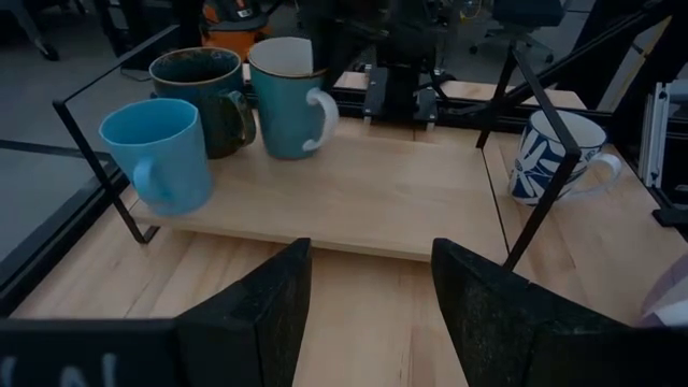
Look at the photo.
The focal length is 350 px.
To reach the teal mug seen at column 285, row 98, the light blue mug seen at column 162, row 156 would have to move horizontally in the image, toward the right.
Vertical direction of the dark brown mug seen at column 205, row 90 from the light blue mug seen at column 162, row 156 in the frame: up
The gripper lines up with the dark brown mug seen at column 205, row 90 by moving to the left.
